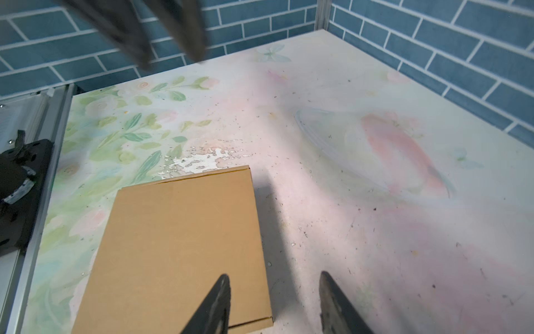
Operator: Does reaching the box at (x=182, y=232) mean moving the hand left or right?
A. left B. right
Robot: A. left
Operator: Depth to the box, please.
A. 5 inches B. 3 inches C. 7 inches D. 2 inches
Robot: C. 7 inches
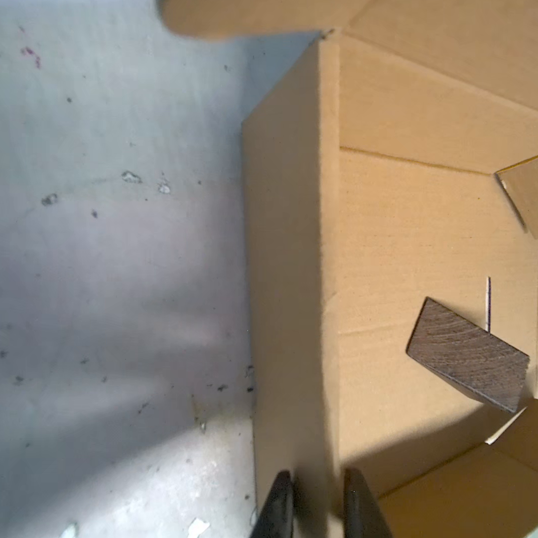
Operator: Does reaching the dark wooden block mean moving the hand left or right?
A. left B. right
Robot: B. right
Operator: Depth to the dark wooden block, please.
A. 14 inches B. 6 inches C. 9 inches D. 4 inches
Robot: B. 6 inches
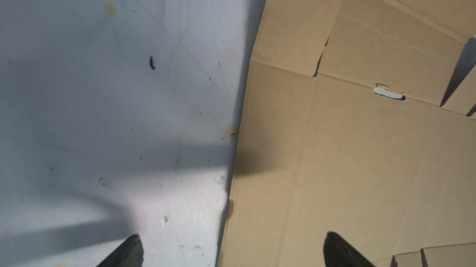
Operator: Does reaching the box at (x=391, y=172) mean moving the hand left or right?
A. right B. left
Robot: A. right
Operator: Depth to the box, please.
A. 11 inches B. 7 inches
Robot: B. 7 inches
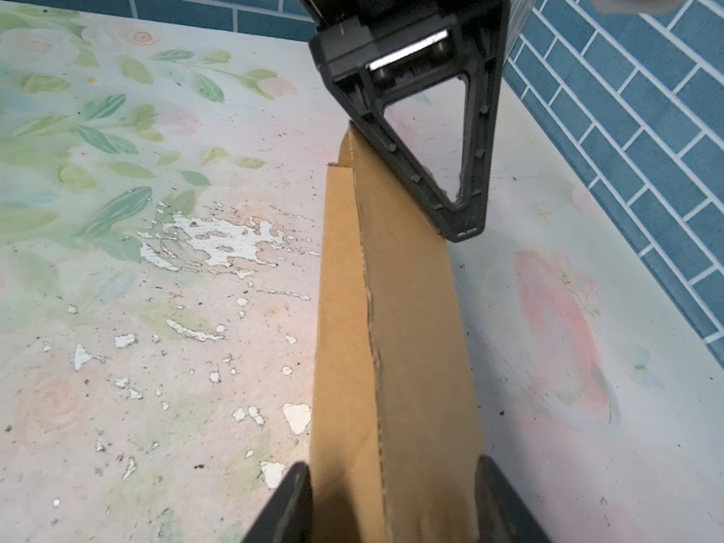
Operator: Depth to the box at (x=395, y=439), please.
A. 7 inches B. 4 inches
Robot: B. 4 inches
